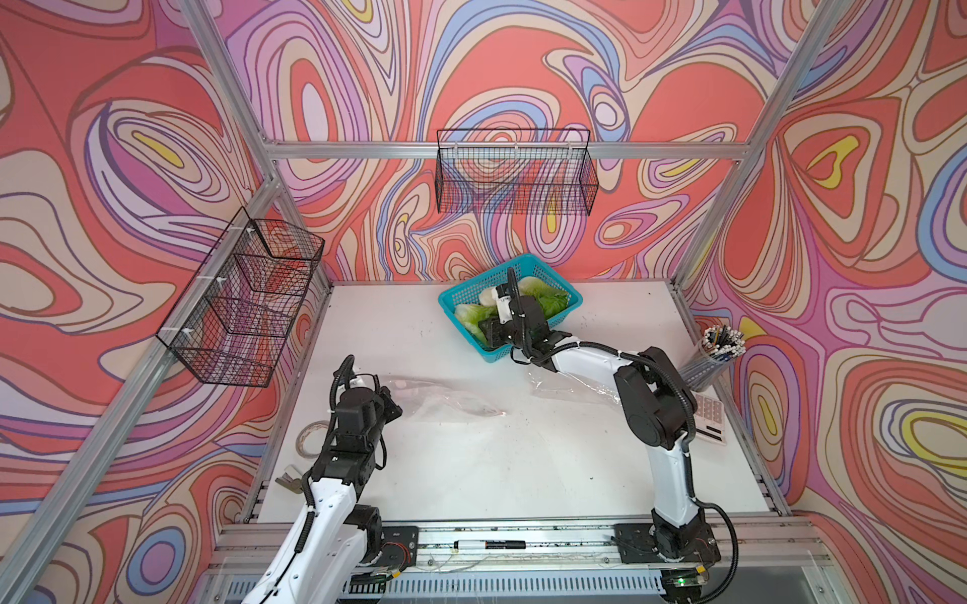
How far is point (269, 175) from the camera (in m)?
0.933
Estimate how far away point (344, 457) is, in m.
0.598
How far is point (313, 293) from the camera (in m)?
1.199
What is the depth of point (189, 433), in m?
0.696
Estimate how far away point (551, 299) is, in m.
1.036
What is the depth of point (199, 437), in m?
0.721
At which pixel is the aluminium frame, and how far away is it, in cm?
(277, 179), 93.7 cm
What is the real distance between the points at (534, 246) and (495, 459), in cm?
64.7
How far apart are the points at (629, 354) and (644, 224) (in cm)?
66.7
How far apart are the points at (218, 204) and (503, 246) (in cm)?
72.7
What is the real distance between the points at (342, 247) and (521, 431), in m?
0.775
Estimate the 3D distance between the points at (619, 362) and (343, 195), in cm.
85.0
